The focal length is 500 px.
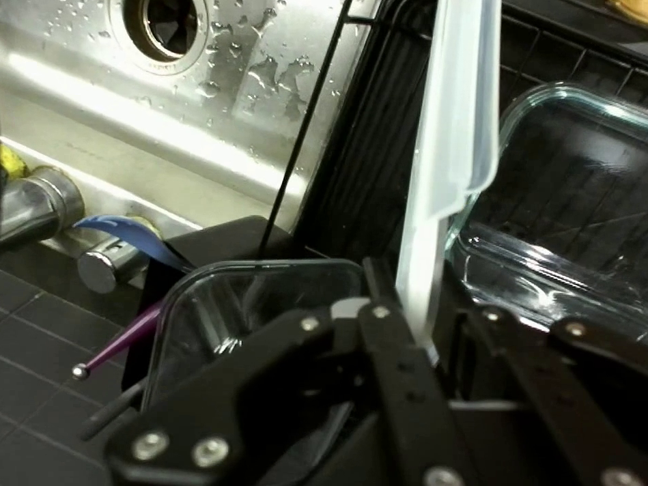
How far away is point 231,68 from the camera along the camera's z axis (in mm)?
524

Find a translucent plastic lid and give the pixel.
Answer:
(461, 112)

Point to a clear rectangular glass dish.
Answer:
[608, 201]

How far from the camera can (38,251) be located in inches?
20.48

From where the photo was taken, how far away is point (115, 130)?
22.13 inches

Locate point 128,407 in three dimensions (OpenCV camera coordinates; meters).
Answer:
(-0.149, 0.125, 0.379)

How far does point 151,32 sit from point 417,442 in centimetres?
59.0

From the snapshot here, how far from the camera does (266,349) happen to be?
109mm

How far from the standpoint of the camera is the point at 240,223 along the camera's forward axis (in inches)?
14.14

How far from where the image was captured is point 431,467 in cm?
7.1

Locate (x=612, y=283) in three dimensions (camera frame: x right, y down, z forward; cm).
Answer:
(19.4, 2.7, 33.9)

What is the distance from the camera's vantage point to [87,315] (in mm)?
523

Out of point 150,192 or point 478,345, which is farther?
point 150,192

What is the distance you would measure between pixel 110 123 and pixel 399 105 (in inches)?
14.87

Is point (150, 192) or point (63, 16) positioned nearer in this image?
point (150, 192)

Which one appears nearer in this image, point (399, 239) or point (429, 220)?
point (429, 220)

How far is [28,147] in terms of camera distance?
0.478 meters

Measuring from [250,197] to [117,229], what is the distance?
0.837 ft
